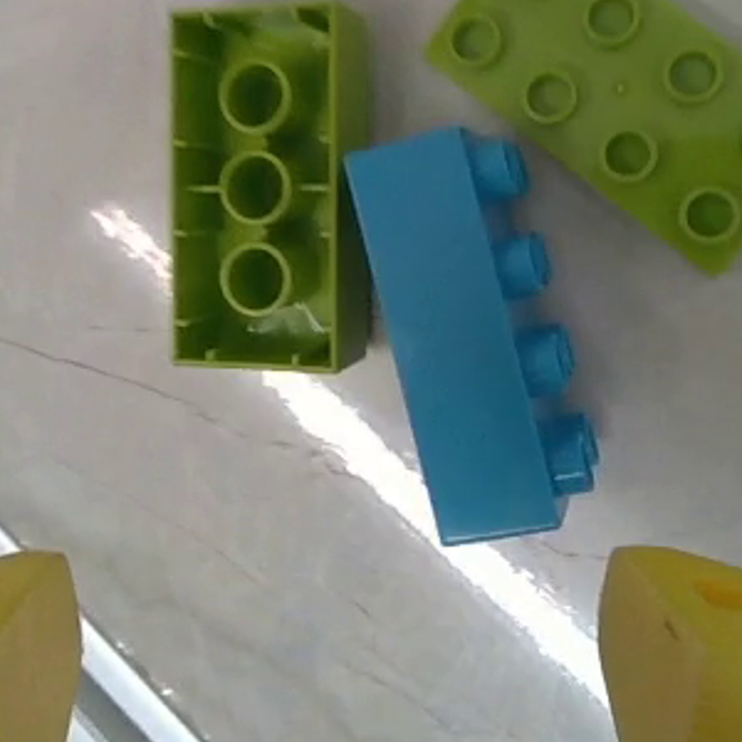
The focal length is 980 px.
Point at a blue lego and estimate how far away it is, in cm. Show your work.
Location: (483, 367)
Opposite edges: (426, 133), (528, 531)
Span in the image = sqrt((528 - 426)^2 + (531 - 133)^2) = 411 px
Physical span: about 6.2 cm
Distance from the camera = focal length * physical span / span in the image = 980 * 6.2 / 411 = 14.8 cm
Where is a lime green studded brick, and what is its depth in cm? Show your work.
Location: (565, 43)
Opposite edges: (574, 169), (689, 15)
Span in the image = sqrt((689 - 574)^2 + (169 - 15)^2) = 192 px
Physical span: about 3.1 cm
Distance from the camera = focal length * physical span / span in the image = 980 * 3.1 / 192 = 15.8 cm
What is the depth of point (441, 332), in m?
0.150
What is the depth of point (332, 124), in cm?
16.2
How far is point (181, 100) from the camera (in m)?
0.173
